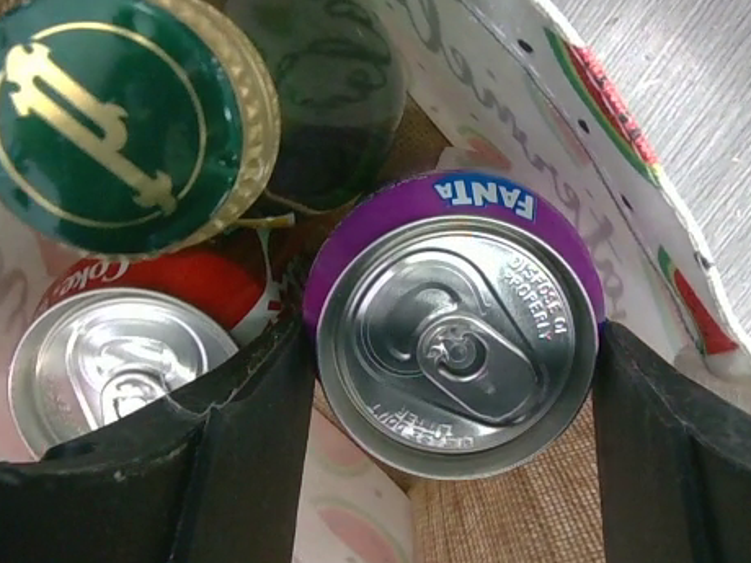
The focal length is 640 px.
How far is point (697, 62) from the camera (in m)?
0.26
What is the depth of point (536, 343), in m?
0.12
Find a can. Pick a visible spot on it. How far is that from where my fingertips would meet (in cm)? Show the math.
Where the fingertips would meet: at (448, 333), depth ≈ 14.9 cm
Can: at (453, 302), depth ≈ 12.0 cm
Forward = object depth − fingertip depth = 12.0 − 14.9 = -2.9 cm
Right of the fingertips ≈ 0.1 cm
Down from the fingertips ≈ -0.9 cm
Straight-line distance = √(forward² + right² + down²) = √((-2.9)² + 0.1² + (-0.9)²) = 3.0 cm
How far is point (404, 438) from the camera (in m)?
0.13
